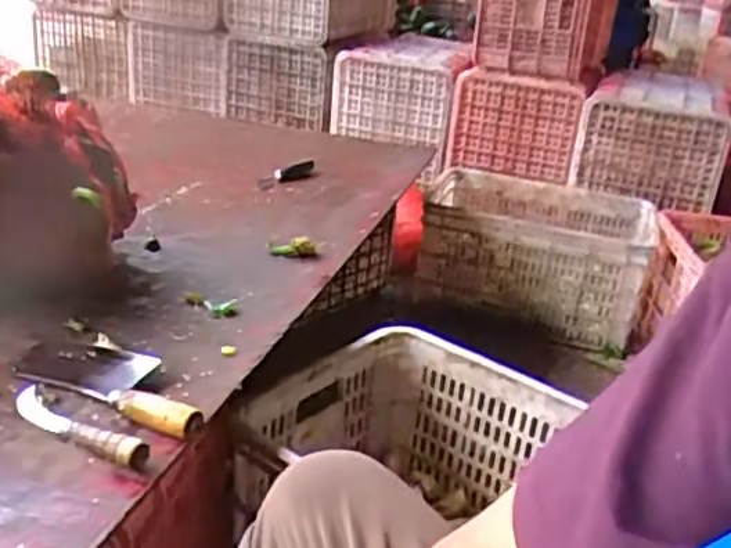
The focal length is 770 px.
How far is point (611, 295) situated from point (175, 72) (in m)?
1.360

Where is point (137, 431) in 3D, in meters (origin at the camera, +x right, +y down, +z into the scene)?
(-0.215, 0.148, 0.729)

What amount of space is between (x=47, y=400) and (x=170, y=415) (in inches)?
5.31

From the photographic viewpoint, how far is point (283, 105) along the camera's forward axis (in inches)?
78.94

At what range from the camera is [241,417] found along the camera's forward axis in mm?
884

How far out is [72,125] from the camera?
0.969 meters

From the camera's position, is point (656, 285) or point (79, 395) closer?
point (79, 395)

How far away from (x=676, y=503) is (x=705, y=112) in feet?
5.544

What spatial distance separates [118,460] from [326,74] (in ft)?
4.754

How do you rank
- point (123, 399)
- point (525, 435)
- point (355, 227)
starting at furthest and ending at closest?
point (355, 227), point (525, 435), point (123, 399)

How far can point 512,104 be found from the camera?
6.089 ft

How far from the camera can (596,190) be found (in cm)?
180.3

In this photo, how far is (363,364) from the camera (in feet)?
3.386

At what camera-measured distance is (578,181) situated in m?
1.830

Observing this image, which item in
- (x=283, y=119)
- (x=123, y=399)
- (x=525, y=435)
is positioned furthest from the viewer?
(x=283, y=119)

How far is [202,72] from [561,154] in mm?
967

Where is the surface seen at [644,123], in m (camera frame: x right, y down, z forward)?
(0.635, -0.342, 1.760)

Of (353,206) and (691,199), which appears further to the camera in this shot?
(691,199)

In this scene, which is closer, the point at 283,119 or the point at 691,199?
the point at 691,199

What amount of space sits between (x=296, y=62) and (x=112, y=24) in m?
0.702

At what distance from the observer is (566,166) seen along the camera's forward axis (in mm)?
1850

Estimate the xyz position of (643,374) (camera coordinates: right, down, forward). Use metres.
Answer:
(0.100, 0.036, 0.278)

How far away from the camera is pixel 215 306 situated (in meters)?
0.964
